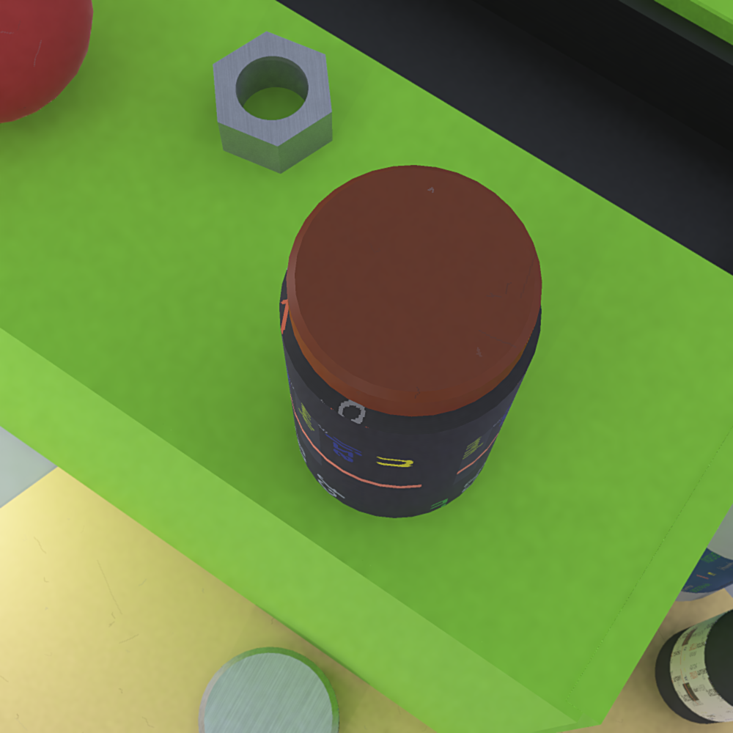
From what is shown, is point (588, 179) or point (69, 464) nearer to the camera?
point (588, 179)

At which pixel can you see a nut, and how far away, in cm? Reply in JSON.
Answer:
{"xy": [263, 72], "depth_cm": 43.4}

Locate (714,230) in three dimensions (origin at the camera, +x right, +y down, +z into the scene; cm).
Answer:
(14.4, -5.6, 51.6)

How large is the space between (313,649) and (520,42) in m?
0.421

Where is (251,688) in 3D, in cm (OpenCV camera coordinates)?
(-7.0, 19.5, 75.3)

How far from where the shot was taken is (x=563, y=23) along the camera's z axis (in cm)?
52.2

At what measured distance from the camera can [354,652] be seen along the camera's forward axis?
649 mm

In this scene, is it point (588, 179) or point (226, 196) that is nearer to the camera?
point (226, 196)

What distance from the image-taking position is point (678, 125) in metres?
0.531

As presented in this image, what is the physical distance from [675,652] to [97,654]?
0.359m

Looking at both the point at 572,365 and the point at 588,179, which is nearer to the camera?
the point at 572,365

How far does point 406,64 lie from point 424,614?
10.09 inches

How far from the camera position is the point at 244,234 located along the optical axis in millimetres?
427

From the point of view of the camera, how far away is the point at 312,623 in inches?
25.82

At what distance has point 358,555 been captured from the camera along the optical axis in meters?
0.393

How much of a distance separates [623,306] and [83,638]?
19.64 inches

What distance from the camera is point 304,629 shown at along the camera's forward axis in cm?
72.4

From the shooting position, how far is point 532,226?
0.429 metres
